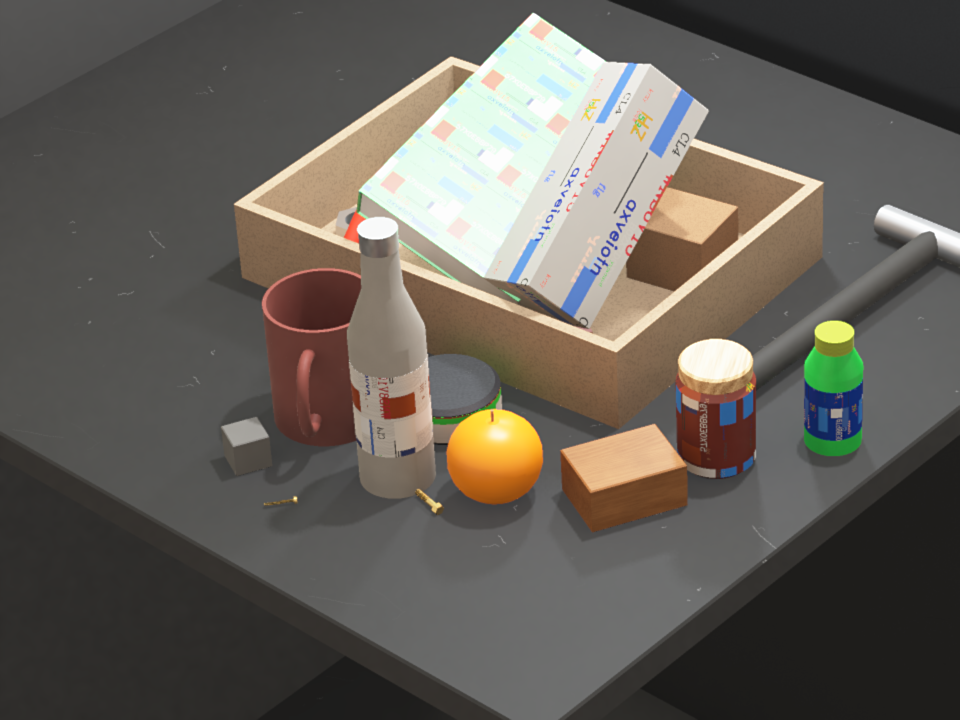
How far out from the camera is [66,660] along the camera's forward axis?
335.7 cm

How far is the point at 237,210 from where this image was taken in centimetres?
271.3

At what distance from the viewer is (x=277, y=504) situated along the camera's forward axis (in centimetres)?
248.7

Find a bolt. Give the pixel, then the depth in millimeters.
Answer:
[430,502], 2469 millimeters

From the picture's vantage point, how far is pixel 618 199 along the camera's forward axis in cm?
256.8

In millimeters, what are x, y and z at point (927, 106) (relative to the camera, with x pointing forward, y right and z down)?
(2928, 411, -233)

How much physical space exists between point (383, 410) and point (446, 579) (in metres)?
0.14

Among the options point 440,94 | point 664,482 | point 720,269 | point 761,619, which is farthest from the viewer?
point 761,619

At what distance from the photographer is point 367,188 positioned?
103.66 inches

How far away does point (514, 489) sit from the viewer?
2.44 m

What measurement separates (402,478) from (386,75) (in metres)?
0.66

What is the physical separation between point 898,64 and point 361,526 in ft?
2.56

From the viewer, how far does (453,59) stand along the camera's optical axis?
114.05 inches

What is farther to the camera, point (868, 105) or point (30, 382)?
point (868, 105)

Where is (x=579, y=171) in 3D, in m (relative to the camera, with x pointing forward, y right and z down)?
(2.566, 0.080, -0.152)

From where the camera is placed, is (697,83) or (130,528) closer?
(130,528)

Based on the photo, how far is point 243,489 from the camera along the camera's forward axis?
250.5cm

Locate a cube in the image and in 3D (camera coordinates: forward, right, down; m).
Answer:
(246, 446), at (2.507, -0.184, 0.068)

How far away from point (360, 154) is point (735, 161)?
1.105 feet
